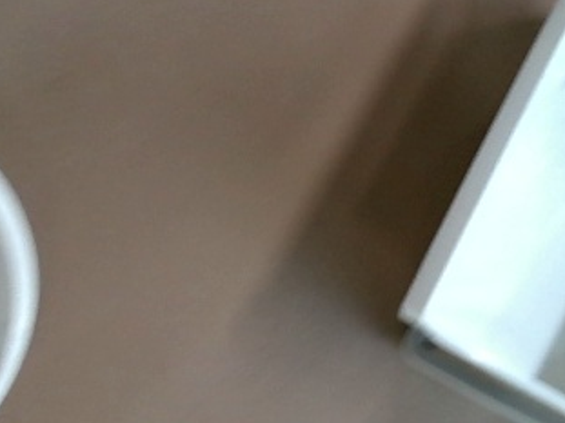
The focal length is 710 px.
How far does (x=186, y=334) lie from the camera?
1.120 ft

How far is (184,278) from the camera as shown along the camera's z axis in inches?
12.96

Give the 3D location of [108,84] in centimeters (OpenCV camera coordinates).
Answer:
(-6.7, -4.9, 27.0)

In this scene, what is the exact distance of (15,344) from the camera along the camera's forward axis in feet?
0.82

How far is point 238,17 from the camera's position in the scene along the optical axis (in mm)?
304

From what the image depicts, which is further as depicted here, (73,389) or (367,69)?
(367,69)

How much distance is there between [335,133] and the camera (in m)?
0.37

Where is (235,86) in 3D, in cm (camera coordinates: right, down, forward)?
(-2.1, -5.6, 31.4)

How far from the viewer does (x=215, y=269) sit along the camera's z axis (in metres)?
0.34

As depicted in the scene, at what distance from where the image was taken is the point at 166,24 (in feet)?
0.92

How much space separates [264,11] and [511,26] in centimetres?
21.1

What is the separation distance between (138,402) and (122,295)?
6.1 cm

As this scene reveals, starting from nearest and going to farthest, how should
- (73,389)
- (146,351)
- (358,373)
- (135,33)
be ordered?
(135,33) → (73,389) → (146,351) → (358,373)

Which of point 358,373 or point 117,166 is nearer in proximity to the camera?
point 117,166

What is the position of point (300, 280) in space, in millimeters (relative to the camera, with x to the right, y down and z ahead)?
(10, 38, 390)

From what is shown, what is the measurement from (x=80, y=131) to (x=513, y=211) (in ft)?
0.71

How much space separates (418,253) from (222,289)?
0.17m

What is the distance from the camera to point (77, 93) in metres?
0.26

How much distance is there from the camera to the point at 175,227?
0.32 meters

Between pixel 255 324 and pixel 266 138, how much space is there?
0.10m

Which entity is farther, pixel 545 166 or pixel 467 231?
pixel 545 166

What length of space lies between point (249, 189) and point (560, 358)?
0.24 m

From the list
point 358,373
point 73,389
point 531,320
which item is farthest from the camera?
point 358,373
